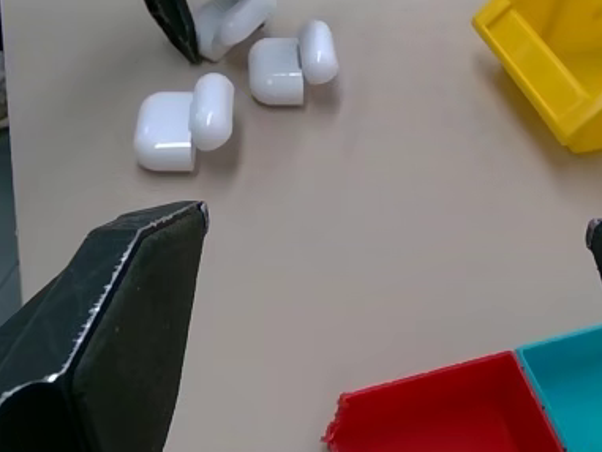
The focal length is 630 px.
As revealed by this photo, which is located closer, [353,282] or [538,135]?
[353,282]

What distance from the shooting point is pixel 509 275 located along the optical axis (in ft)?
0.98

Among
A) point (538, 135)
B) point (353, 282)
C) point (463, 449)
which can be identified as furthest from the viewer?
point (538, 135)

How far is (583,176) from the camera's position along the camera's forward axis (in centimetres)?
34.2

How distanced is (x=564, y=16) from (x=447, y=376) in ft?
0.93

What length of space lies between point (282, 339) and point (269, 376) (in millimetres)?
19

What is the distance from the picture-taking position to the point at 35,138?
1.141 ft

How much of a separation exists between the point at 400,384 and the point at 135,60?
0.27 metres

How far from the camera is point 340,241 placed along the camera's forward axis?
0.31 metres

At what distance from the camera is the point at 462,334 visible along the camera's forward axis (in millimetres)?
276

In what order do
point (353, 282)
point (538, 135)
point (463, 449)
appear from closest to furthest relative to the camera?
1. point (463, 449)
2. point (353, 282)
3. point (538, 135)

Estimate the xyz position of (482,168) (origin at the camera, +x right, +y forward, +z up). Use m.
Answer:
(0.102, 0.343, 0.032)

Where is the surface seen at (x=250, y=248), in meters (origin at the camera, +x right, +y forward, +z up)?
(-0.024, 0.304, -0.011)

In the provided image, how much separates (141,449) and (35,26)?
40.7 centimetres

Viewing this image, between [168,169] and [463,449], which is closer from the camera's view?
[463,449]

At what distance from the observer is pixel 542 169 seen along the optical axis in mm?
344

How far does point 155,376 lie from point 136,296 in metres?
0.01

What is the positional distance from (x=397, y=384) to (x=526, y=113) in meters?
0.22

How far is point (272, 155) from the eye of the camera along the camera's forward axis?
34.5 centimetres

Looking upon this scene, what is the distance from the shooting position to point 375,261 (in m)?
0.30

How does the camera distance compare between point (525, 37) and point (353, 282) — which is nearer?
point (353, 282)

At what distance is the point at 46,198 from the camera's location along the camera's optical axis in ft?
1.05

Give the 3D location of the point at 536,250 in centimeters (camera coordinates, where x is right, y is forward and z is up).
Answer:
(11.9, 30.7, -1.2)
